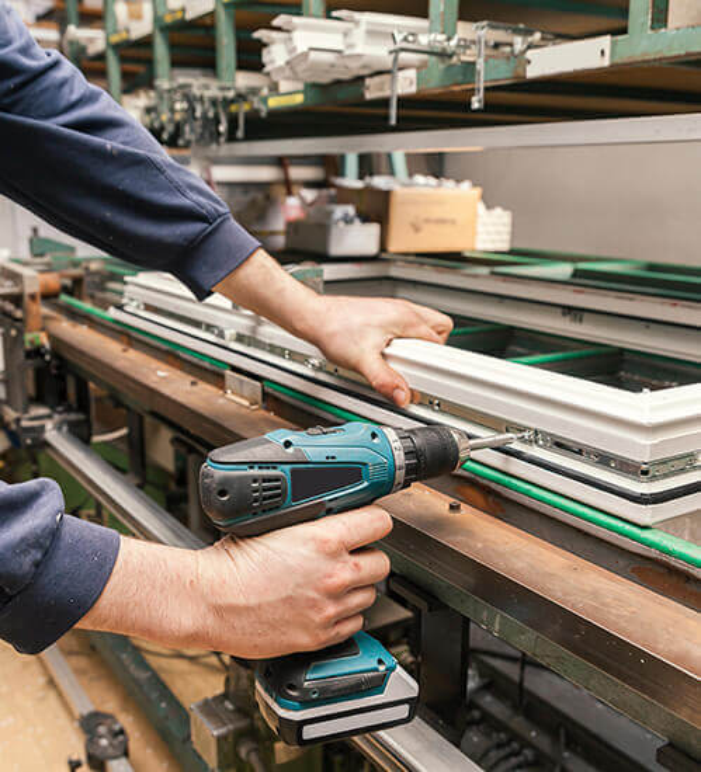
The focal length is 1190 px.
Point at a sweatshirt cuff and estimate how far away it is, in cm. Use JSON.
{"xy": [214, 256], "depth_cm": 115.3}
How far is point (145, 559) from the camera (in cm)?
88.0
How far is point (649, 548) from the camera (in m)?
0.902
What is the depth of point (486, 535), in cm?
95.3
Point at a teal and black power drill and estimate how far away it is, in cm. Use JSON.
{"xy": [318, 493], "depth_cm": 90.2}
